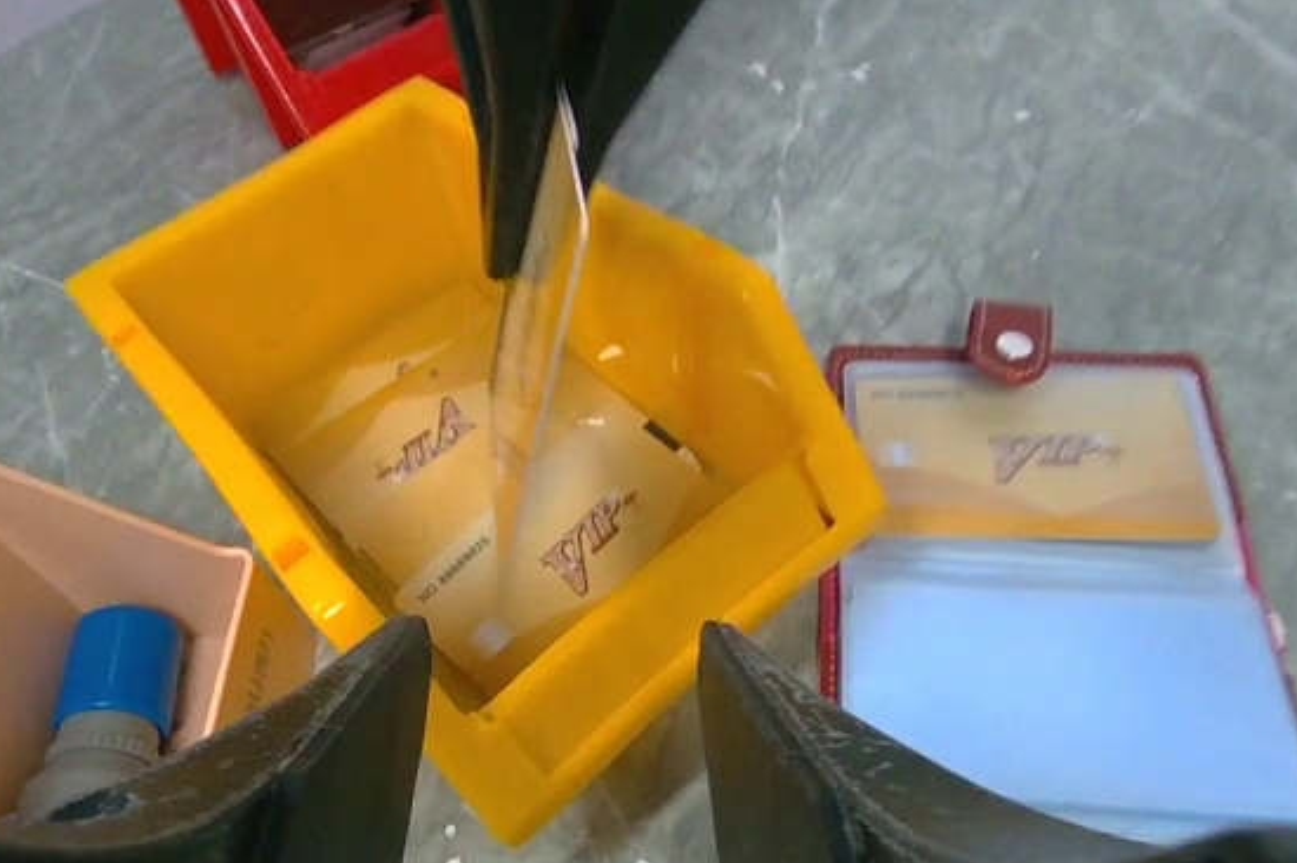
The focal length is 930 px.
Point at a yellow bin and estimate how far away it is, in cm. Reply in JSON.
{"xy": [621, 725], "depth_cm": 19.9}
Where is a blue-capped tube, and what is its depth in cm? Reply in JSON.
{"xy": [114, 677], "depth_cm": 23.0}
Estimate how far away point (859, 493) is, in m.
0.215
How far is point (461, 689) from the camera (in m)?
0.216
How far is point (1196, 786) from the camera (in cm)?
19.3
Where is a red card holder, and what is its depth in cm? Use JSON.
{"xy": [1069, 595], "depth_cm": 22.3}
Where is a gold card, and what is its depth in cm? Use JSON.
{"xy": [1034, 458], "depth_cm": 24.5}
